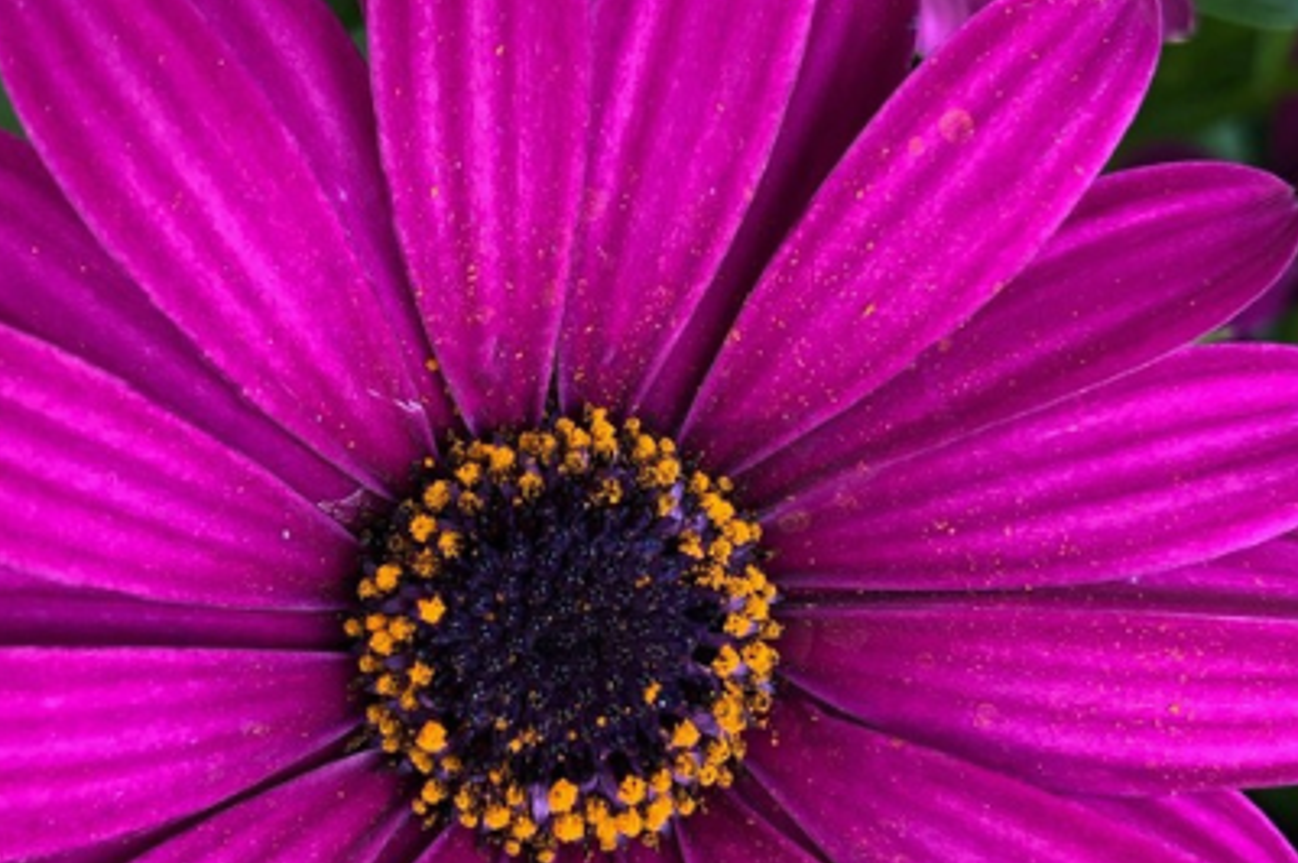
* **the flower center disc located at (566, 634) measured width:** 18 mm
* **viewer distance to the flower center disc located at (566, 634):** 141 mm
